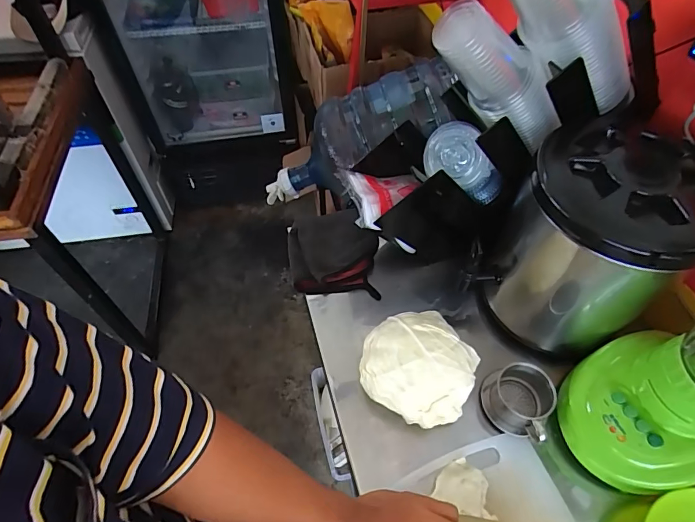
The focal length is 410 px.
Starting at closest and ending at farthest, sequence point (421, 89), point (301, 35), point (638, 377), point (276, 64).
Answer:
point (638, 377) → point (421, 89) → point (301, 35) → point (276, 64)

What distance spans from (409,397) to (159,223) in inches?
55.43

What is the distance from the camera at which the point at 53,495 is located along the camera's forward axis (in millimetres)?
243

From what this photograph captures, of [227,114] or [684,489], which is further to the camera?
[227,114]

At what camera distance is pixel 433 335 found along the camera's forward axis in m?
0.56

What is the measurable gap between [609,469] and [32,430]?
586 millimetres

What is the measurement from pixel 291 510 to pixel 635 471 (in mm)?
402

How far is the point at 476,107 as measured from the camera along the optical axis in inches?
20.45

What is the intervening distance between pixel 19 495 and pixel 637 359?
0.62m

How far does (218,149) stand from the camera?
62.32 inches

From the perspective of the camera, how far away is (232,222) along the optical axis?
173.5 centimetres

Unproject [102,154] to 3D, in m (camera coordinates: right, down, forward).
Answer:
(-0.780, -0.341, 1.321)

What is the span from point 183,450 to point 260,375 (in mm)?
1049

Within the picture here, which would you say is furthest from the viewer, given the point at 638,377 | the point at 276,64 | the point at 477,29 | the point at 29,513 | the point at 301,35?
the point at 276,64

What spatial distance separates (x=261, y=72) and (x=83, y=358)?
53.88 inches

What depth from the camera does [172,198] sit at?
1.67 metres

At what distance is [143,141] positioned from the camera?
150.7 centimetres

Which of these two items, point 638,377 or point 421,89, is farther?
point 421,89

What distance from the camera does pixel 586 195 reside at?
463 mm

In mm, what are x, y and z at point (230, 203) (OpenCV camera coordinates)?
(-482, -239, 1719)

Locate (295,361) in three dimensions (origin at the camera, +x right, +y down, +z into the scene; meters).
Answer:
(-0.173, 0.337, 1.411)

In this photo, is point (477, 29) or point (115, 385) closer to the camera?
point (115, 385)

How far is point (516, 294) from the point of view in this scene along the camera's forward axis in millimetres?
639
